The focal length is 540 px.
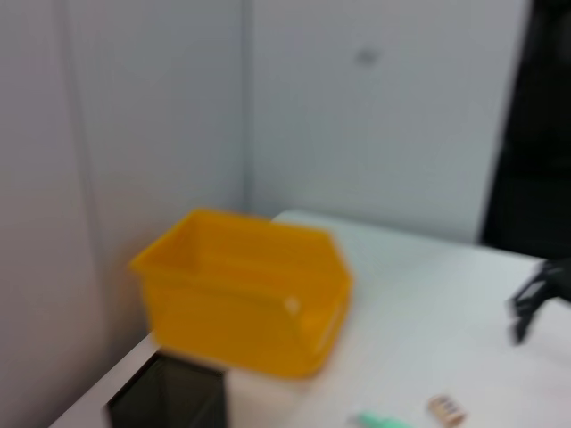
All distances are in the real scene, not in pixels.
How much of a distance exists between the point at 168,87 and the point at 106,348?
29.1 cm

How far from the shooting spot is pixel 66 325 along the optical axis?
1.771 ft

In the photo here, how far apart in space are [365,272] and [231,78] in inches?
12.32

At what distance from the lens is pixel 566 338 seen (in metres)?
0.567

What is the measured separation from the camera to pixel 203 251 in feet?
2.080

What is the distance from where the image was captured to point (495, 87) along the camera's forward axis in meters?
0.779

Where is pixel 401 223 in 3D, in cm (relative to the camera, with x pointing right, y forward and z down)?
(20.2, 89.6, 1.2)

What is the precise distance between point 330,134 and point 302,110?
64 mm

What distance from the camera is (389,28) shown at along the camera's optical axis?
0.808 meters

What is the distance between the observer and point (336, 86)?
2.905 ft

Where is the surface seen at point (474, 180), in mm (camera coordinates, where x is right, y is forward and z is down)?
(292, 820, -53)

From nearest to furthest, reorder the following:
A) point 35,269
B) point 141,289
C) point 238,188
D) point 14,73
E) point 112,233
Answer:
point 14,73 < point 35,269 < point 112,233 < point 141,289 < point 238,188

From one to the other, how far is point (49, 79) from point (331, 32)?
0.515m

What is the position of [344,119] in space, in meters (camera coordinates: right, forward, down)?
(0.108, 0.893, -0.158)

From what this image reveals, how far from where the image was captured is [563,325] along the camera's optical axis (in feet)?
1.913

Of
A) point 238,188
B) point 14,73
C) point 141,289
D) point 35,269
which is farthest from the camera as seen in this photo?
point 238,188

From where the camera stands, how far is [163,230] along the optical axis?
64.2 cm

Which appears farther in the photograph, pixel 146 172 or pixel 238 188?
pixel 238 188

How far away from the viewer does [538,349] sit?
555 millimetres

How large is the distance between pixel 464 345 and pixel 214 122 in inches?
15.86

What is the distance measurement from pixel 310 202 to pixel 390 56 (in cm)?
28.1

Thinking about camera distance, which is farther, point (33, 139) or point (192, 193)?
point (192, 193)

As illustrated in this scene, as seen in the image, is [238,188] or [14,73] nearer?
[14,73]
